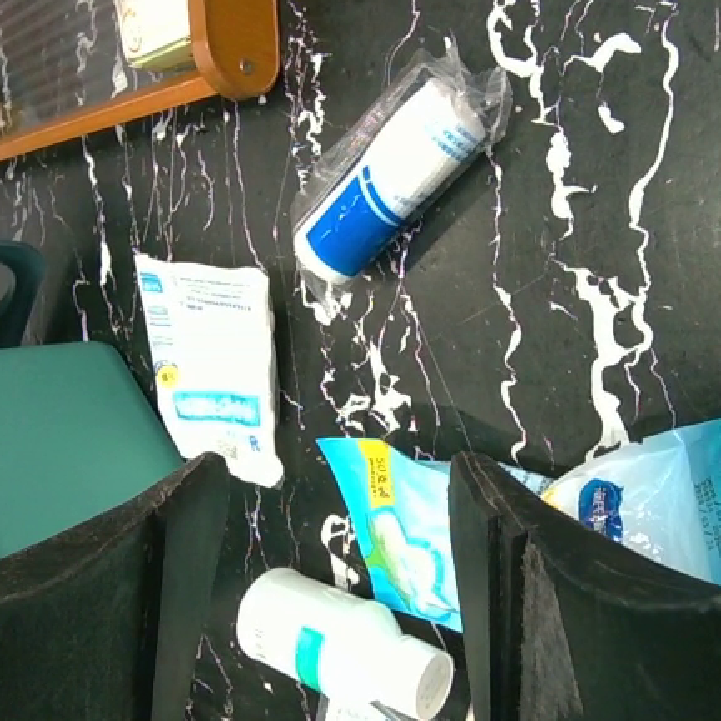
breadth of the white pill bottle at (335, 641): 42 mm
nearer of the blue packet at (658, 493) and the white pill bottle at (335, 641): The blue packet
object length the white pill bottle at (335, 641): 103 mm
